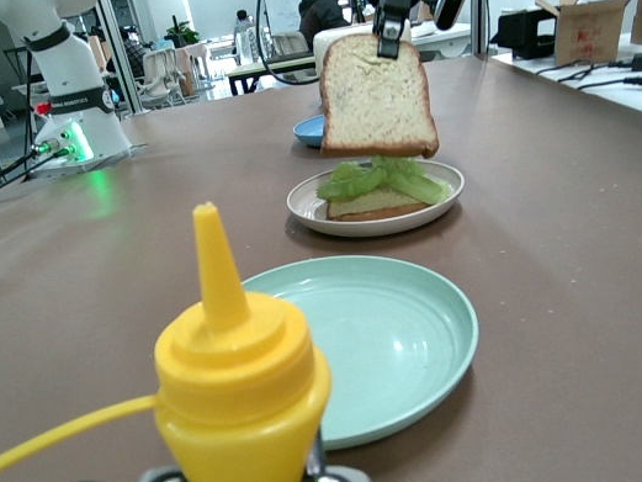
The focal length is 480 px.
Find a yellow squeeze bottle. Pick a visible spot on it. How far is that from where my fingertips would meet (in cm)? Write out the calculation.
Where the fingertips would meet: at (265, 448), depth ≈ 16.4 cm
Yellow squeeze bottle: at (245, 380), depth ≈ 9.3 cm
Ahead = object depth - fingertip depth = 9.3 - 16.4 = -7.1 cm
Right of the fingertips ≈ 0.1 cm
Down from the fingertips ≈ -3.9 cm
Total distance = √(ahead² + right² + down²) = √((-7.1)² + 0.1² + (-3.9)²) = 8.1 cm
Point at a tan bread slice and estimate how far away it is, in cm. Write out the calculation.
Position in the image: (376, 99)
Edges: (322, 96), (428, 96)
Size in the image = 428 - 322 = 106 px
True size ≈ 11.0 cm
Depth = focal length · true size / size in the image = 480 · 11.0 / 106 = 49.8 cm
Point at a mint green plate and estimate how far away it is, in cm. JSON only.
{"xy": [396, 328], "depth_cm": 33.7}
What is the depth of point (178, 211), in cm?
66.7
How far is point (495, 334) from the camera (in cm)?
32.3
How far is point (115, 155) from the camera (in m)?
1.047
